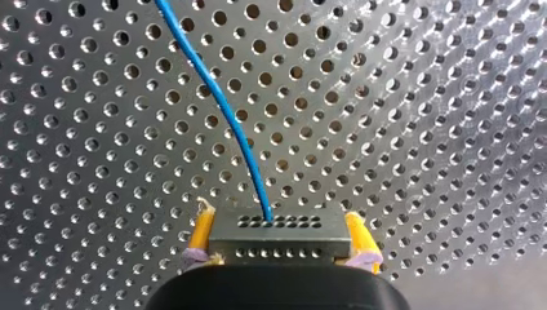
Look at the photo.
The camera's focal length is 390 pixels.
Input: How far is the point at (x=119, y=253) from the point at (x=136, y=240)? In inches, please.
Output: ~0.7 inches
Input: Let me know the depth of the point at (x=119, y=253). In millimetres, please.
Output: Looks like 289 millimetres.
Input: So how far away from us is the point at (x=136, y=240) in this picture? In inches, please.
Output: About 11.3 inches.
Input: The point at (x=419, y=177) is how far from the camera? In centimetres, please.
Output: I'd say 27.8 centimetres.
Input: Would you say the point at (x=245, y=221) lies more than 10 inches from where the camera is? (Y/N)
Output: N
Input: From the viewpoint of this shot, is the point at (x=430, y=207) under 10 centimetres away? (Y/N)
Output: N
